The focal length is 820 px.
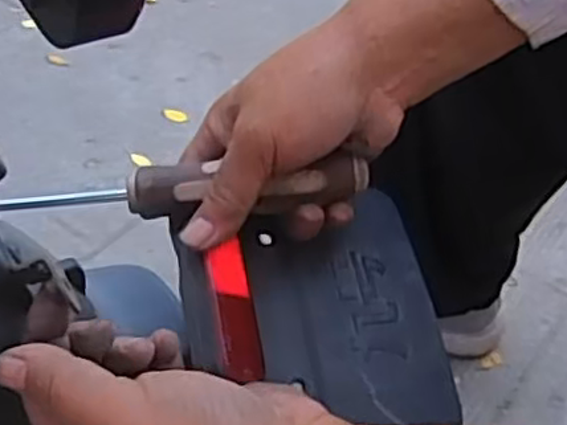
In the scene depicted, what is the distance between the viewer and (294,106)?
364mm

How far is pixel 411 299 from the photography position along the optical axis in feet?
1.427

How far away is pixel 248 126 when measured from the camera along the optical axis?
0.362 metres

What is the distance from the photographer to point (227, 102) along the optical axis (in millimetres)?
392

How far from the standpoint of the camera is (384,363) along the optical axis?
16.27 inches

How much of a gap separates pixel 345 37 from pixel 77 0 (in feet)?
0.683

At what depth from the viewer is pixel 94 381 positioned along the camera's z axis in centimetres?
28.1

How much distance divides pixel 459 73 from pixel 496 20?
0.030 meters

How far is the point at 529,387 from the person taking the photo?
2.585ft

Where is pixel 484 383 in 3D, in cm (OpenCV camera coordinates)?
(18.1, 15.6, 78.8)

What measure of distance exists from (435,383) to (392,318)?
37 mm

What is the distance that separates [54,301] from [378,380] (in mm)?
170

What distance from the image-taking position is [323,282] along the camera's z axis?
42.4 cm

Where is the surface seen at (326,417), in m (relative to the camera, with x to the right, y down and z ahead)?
(0.014, 0.073, 0.300)

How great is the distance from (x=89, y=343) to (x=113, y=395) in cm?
5.5

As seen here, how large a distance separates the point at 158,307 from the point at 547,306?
0.546m

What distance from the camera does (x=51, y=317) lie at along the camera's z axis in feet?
1.033

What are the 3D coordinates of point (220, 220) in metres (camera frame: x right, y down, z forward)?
(-0.030, 0.003, 0.374)
